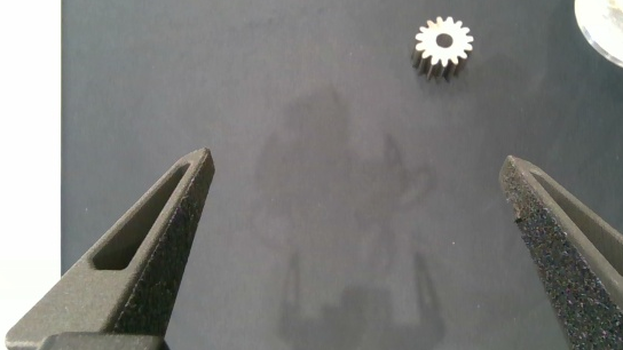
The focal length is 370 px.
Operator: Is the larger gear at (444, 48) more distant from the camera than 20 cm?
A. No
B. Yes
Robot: B. Yes
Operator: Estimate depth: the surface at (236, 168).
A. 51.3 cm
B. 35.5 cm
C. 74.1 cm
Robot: B. 35.5 cm
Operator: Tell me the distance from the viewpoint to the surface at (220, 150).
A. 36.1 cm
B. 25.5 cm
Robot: A. 36.1 cm
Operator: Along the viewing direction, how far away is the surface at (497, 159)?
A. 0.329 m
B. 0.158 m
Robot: A. 0.329 m
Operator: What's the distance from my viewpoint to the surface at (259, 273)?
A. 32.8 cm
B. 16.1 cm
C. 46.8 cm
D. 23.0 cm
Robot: A. 32.8 cm
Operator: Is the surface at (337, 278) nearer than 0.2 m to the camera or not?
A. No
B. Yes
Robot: A. No
